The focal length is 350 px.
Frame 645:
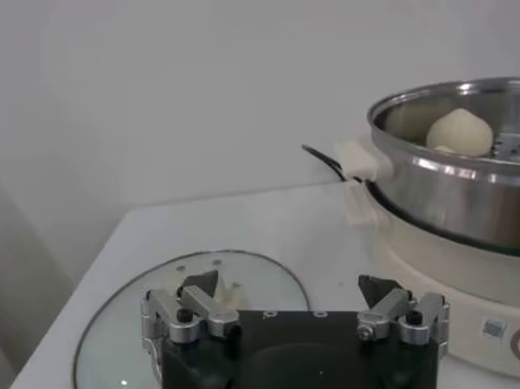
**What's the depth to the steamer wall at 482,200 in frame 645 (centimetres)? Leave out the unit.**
25.9

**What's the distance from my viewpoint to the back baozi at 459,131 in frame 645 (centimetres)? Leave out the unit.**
40.3

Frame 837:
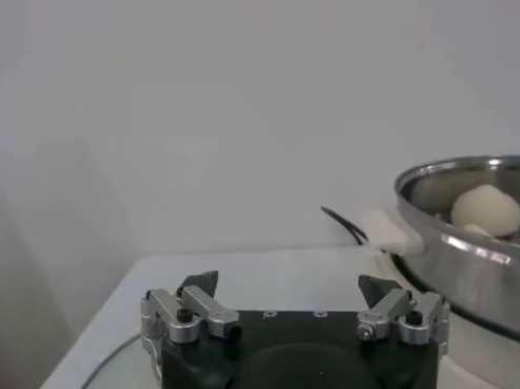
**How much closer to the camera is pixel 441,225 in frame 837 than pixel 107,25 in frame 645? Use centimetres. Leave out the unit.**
30.0

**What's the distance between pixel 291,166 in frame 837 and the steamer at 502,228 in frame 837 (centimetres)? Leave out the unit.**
35.6

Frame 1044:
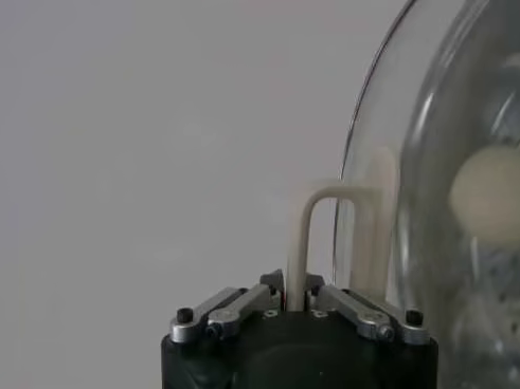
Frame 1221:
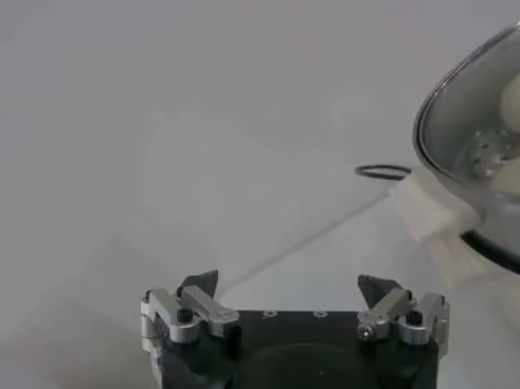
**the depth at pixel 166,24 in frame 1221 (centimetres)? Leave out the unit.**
50.5

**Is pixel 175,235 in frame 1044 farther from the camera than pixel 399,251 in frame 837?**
yep

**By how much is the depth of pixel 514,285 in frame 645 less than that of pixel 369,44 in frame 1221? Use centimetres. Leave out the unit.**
23.7

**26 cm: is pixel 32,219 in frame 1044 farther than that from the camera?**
yep

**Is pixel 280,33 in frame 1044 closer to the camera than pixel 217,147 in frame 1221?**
yep

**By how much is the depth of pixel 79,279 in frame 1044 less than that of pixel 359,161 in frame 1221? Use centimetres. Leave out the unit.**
8.7

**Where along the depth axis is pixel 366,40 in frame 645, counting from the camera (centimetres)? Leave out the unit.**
58.8

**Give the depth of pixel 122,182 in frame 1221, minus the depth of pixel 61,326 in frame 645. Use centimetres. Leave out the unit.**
15.7

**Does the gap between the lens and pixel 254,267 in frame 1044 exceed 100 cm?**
nope

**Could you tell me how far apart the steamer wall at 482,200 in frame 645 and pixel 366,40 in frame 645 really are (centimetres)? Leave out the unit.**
42.5

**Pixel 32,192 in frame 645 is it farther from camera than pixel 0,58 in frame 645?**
yep

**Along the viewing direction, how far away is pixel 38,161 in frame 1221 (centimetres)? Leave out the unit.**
60.1

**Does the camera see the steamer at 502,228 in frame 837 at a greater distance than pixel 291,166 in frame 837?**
nope

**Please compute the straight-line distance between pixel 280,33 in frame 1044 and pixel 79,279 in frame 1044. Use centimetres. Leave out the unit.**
43.7

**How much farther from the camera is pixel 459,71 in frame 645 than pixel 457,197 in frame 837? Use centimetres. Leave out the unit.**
17.2

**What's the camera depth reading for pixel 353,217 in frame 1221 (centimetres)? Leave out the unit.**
64.6

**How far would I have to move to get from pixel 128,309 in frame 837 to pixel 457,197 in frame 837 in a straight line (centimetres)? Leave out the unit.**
51.0

